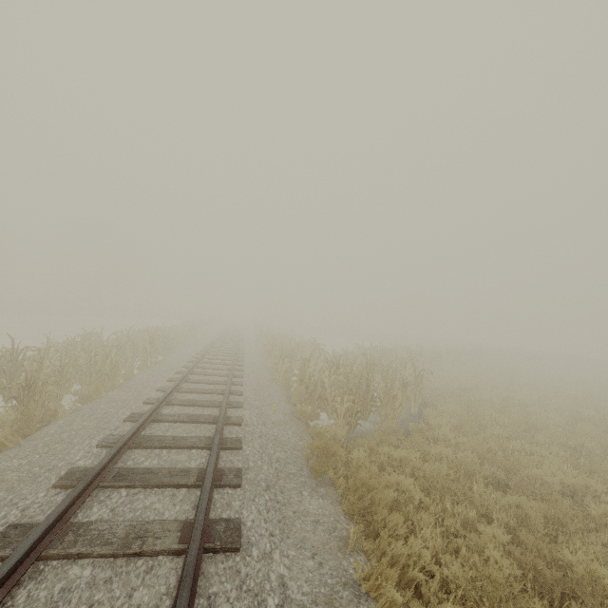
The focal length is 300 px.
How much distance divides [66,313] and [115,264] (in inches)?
490

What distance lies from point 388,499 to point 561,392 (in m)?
16.4

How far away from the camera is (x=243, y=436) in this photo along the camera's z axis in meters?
6.38

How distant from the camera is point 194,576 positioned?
2.77 meters

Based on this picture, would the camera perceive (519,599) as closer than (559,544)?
Yes

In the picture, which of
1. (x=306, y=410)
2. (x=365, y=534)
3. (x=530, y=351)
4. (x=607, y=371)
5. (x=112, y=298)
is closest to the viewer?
(x=365, y=534)

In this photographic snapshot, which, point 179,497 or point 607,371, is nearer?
point 179,497

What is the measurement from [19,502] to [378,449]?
6273mm

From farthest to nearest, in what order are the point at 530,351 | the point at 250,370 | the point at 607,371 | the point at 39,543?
the point at 530,351
the point at 607,371
the point at 250,370
the point at 39,543

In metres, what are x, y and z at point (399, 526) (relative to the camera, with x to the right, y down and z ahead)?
(1.31, 3.06, 4.18)

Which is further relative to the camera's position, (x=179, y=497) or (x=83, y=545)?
(x=179, y=497)

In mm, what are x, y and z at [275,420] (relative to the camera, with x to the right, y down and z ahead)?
(-734, 3049, 7965)

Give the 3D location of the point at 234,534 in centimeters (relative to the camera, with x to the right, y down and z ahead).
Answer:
(-81, 266, 351)

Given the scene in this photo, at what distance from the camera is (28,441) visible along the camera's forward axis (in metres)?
5.61

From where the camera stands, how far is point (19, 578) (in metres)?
2.70

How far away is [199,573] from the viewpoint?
9.64ft

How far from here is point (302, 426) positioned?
26.5 feet

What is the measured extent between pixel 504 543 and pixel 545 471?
9.04 feet

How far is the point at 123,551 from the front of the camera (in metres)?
3.12

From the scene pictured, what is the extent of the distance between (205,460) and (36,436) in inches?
136

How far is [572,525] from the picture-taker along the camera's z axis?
4.66 metres
